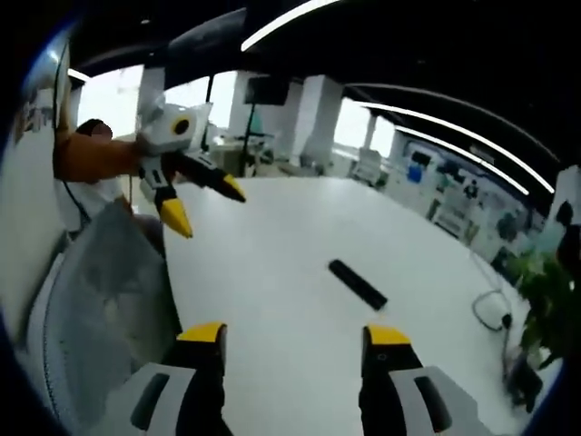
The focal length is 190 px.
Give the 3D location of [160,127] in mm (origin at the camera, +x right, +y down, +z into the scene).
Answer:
(-167, -131, 174)

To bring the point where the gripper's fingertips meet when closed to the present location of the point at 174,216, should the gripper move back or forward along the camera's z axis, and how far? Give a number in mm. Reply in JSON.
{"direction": "forward", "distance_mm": 53}

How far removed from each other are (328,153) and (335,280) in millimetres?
2787

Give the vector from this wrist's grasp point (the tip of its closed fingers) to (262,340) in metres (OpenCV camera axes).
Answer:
(-0.054, 0.103, 0.118)

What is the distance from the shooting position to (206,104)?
695 mm

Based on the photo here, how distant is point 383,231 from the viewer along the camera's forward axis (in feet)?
2.118

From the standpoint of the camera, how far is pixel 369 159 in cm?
250.8

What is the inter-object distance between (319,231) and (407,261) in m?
0.290

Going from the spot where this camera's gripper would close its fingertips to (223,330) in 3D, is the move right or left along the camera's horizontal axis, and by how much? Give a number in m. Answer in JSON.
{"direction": "left", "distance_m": 0.053}

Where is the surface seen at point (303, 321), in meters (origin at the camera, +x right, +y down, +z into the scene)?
(0.019, 0.147, 0.291)

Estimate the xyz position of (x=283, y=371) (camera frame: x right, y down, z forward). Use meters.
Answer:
(-0.011, 0.189, 0.210)

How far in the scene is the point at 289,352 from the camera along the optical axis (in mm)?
237

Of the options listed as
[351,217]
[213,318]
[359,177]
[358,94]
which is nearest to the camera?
[213,318]

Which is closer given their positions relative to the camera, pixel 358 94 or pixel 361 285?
pixel 361 285

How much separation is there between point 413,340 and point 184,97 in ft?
12.554

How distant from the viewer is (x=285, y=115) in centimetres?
343.7

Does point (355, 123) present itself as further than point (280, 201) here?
Yes

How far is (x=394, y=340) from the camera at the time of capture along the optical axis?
3.10 inches

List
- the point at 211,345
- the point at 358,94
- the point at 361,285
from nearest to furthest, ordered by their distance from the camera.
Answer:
the point at 211,345, the point at 361,285, the point at 358,94

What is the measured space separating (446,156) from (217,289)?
4.768 metres

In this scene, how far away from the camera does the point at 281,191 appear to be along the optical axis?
78.1cm

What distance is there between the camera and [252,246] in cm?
43.5

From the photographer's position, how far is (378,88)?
10.190 ft

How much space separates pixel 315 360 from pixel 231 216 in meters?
0.427

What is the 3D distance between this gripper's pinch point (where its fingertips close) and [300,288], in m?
0.231

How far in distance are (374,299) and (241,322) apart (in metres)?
0.252

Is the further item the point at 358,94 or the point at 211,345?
the point at 358,94
